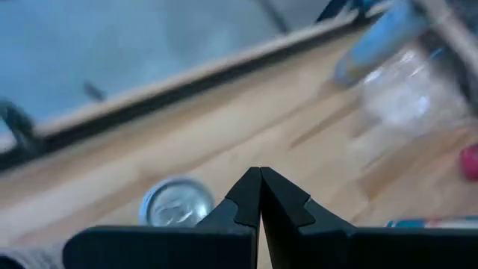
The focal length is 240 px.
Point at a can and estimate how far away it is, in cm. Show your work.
Position in the image: (178, 201)
Edge pixels: (143, 201), (213, 201)
Apparent size = 213 - 143 = 70 px
True size ~ 5.4 cm
Distance from the camera = focal length * true size / apparent size = 240 * 5.4 / 70 = 18.5 cm
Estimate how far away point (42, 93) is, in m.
1.078
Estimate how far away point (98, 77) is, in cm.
116.4
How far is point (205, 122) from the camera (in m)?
0.348
